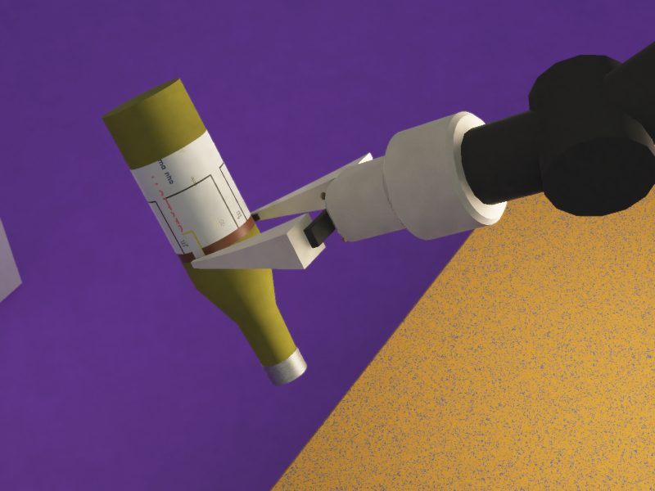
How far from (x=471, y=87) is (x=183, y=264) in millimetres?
1714

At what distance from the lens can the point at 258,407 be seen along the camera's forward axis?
5.935 ft

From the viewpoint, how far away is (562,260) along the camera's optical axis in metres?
1.22

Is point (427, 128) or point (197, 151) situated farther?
point (197, 151)

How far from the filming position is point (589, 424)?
1.08 metres

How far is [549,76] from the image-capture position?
23.19 inches

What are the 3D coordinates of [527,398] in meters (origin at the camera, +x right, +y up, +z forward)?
(0.209, -0.160, 1.096)

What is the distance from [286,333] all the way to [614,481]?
440mm

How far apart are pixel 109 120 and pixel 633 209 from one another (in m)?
0.77

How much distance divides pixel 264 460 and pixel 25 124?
0.98 meters

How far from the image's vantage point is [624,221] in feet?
4.14

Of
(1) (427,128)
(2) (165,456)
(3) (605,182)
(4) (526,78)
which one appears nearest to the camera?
(3) (605,182)

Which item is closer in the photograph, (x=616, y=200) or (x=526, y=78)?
(x=616, y=200)

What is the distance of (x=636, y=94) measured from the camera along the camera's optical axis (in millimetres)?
555

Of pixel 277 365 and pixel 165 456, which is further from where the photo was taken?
pixel 165 456

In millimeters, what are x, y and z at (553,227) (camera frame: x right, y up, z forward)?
(269, 22, 1255)

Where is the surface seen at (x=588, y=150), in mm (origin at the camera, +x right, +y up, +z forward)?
(136, 50, 549)

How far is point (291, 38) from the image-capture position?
8.113ft

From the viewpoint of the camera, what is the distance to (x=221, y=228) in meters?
0.72

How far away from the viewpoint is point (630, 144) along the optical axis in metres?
0.55

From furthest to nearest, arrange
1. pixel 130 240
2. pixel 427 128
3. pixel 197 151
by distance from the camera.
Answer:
pixel 130 240 → pixel 197 151 → pixel 427 128

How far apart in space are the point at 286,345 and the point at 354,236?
140 millimetres

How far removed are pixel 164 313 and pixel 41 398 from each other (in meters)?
0.27
